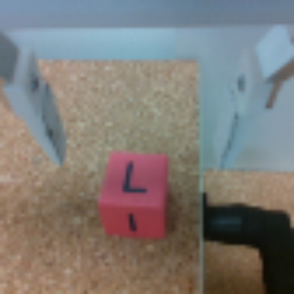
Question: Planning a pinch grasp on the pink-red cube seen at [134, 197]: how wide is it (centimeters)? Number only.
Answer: 3.2

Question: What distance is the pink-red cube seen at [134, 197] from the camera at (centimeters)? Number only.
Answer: 18.5

